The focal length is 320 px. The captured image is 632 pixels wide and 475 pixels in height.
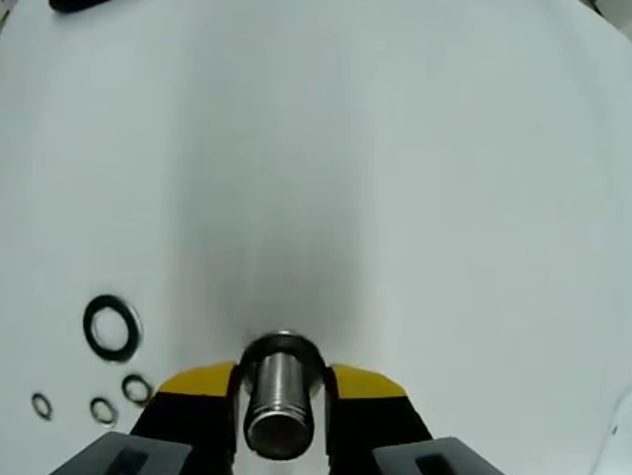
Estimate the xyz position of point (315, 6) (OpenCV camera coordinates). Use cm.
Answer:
(0.5, -13.7, 15.1)

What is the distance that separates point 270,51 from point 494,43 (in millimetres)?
157

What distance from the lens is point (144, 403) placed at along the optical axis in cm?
12.4

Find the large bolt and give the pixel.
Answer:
(279,411)

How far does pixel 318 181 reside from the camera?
0.465ft

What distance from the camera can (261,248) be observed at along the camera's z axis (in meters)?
0.137

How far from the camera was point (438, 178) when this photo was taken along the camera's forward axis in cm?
14.8

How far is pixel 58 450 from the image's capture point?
0.112m

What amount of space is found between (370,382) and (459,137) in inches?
5.13

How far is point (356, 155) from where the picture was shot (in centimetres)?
14.5

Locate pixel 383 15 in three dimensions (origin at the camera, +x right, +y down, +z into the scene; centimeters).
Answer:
(4.7, -13.4, 15.5)

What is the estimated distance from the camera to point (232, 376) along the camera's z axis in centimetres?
8.8

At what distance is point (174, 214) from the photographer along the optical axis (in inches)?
5.27

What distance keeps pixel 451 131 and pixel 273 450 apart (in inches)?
6.39

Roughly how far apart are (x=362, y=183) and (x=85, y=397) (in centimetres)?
18.4

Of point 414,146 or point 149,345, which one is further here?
point 414,146
